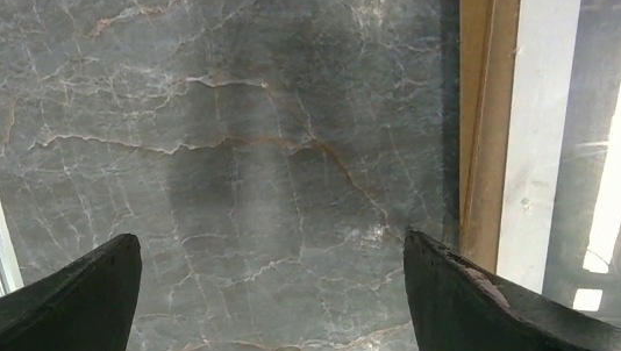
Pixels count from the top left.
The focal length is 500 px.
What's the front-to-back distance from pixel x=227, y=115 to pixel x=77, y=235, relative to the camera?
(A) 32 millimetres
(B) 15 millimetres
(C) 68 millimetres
(A)

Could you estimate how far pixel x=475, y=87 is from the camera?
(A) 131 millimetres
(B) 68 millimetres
(A)

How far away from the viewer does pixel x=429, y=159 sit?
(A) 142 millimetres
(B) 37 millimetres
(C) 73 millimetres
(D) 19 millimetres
(A)

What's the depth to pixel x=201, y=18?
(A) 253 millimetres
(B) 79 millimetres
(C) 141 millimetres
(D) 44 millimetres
(C)

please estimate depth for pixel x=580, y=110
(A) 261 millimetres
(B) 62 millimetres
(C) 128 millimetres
(C)

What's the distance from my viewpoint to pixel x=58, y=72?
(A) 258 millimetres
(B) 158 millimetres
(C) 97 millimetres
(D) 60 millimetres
(B)

